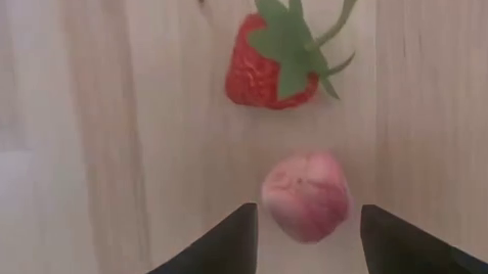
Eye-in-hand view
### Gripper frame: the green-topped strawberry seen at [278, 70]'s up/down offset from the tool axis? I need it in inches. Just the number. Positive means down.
-1.9

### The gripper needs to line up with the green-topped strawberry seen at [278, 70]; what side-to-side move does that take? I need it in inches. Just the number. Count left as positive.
0.5

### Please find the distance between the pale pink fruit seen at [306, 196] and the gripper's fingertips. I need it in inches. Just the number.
0.4

